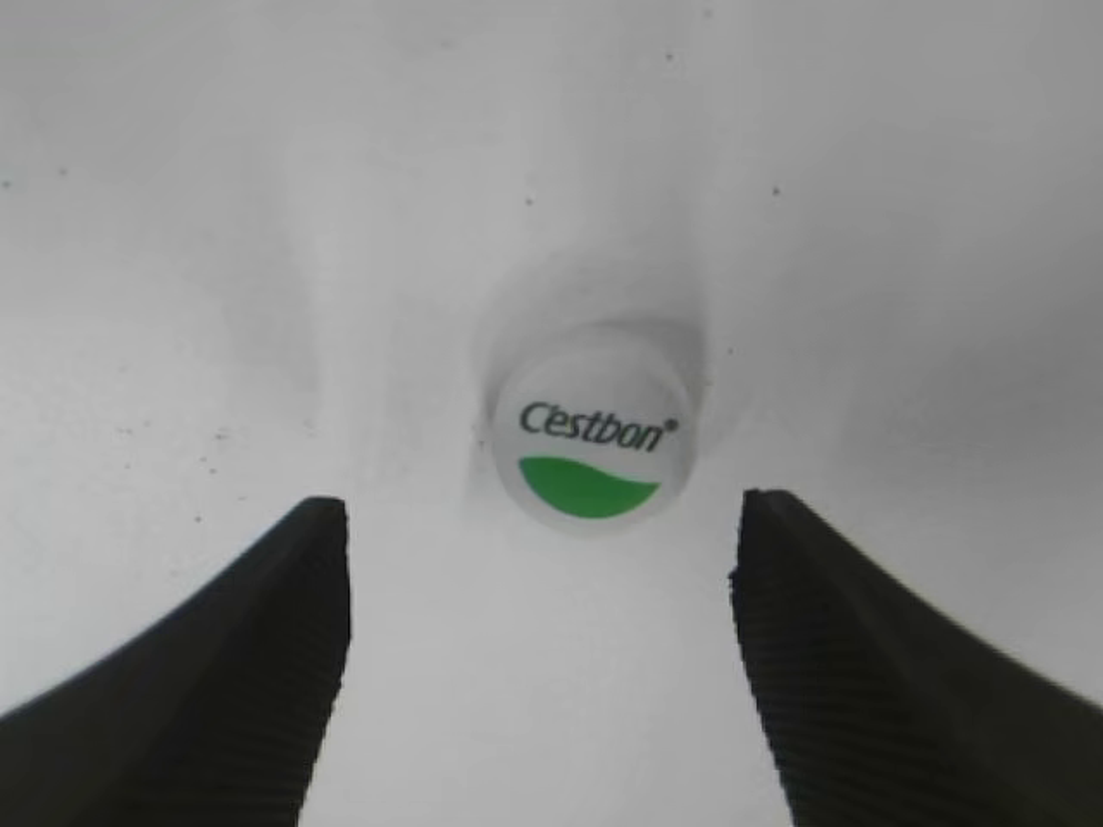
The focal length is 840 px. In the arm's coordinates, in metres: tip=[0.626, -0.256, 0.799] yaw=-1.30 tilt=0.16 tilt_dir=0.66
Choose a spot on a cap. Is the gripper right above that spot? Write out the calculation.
Cap: at (590, 440)
Going straight down, the gripper lands at: (551, 520)
Error right in the image ≈ 0.006 m
Error up in the image ≈ 0.017 m
Image right, in the arm's axes = (cos(yaw), sin(yaw)) = (cos(-1.30), sin(-1.30)) = (0.267, -0.964)
Image up, in the arm's axes = (-sin(yaw), cos(yaw)) = (0.964, 0.267)
Move = error right * image right + error up * image up = 0.006 * (0.267, -0.964) + 0.017 * (0.964, 0.267) = (0.018, -0.001) m
Goal = tip + move = (0.626, -0.256) + (0.018, -0.001) = (0.644, -0.257) m
Distance to move = sqrt(0.018^2 + (-0.001)^2) = 0.018 m
Lined up (within 0.02 m)? 0.018 < 0.02, so yes
